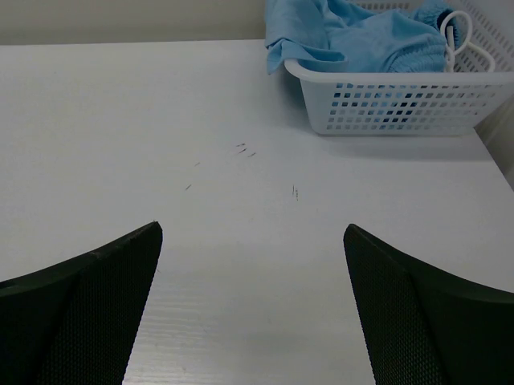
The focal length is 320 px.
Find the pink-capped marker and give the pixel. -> Not in the image.
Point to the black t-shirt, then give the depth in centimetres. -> Not visible.
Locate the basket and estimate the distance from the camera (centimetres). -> <401, 99>, 32.9 cm
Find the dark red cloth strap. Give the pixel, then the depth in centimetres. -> No dark red cloth strap visible.
